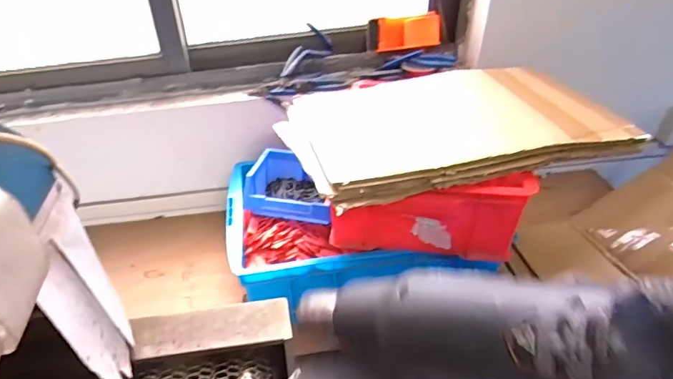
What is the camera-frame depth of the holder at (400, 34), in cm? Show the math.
Edges: (367, 37), (441, 28)
Actual size parallel to the image plane ≈ 16.9 cm
Apparent size = √((441 − 367)² + (37 − 28)²) = 75 px
Focal length ≈ 440 px
Distance from the camera = focal length × actual size ÷ apparent size = 440 × 16.9 ÷ 75 = 99.1 cm
